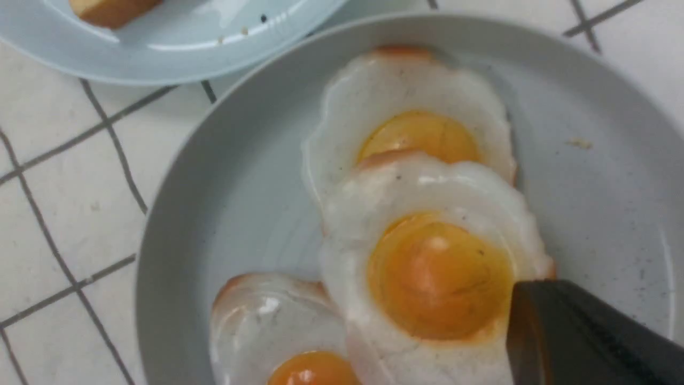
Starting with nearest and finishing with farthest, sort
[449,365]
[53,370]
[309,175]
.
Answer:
[449,365] < [309,175] < [53,370]

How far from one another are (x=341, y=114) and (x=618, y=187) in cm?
9.4

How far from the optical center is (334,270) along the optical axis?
154 mm

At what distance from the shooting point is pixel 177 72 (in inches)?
6.36

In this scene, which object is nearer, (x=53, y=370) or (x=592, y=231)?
(x=592, y=231)

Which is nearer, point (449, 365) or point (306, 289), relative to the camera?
point (449, 365)

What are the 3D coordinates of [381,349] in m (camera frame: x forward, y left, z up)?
(0.146, -0.009, -0.045)

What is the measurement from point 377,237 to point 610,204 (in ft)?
0.257

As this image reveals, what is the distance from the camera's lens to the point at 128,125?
0.178 metres

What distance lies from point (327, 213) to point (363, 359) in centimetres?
4.6

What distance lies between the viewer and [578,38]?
15.9 cm

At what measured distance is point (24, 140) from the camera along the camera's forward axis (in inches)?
7.19

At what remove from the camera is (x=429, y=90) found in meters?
0.156

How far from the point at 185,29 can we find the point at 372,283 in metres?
0.110

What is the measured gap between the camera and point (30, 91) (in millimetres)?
181

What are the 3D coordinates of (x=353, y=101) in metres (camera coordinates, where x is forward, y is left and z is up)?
(0.157, 0.000, 0.032)

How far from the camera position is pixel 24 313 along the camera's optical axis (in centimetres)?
18.9

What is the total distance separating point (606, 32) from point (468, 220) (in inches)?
3.10

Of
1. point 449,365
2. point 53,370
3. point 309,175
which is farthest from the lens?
point 53,370

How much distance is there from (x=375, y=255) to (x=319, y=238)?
0.028 m

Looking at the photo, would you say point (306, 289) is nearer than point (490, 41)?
No

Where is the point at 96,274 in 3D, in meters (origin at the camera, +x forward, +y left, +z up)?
(0.184, 0.097, -0.028)

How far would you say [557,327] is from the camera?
9.1cm
